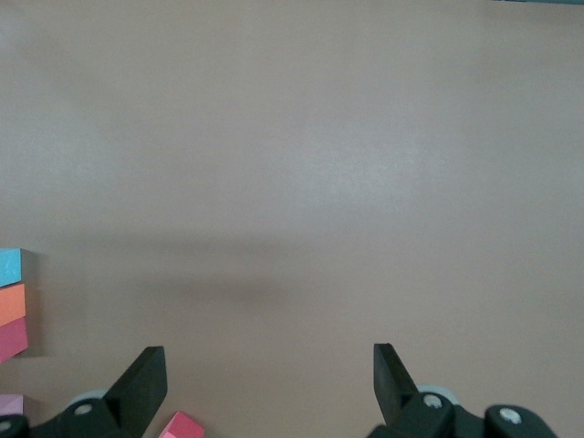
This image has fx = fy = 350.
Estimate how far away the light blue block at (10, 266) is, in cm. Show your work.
Physical span ≈ 6.2 cm
Opposite edges: (10, 248), (10, 284)
Span in pixels = 284 − 248 = 36 px
Depth = focal length × physical span ÷ span in pixels = 350 × 6.2 ÷ 36 = 60.3 cm
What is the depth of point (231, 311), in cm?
63.1
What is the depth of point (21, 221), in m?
0.625
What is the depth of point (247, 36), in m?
0.601
